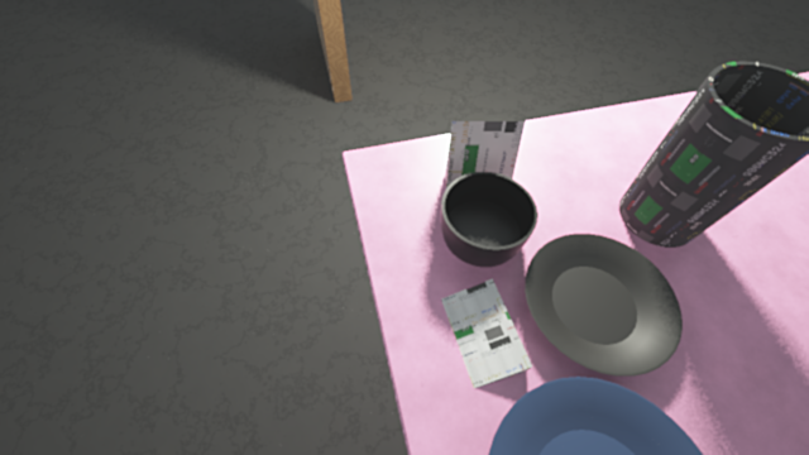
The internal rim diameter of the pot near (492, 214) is 10.7 cm.
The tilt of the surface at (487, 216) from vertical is 90 deg.
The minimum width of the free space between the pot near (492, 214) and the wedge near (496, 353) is 2.1 cm.
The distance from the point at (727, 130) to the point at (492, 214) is 24.8 cm.
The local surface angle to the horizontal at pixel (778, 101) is 89 deg.
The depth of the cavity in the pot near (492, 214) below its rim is 4.9 cm.
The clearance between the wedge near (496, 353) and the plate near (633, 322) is 2.3 cm.
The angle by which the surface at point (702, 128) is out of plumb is 1 deg.
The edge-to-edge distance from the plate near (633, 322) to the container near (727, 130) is 4.0 cm.
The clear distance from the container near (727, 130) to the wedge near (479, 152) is 14.6 cm.
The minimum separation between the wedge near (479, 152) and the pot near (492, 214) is 2.3 cm.
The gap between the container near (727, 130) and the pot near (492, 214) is 13.3 cm.
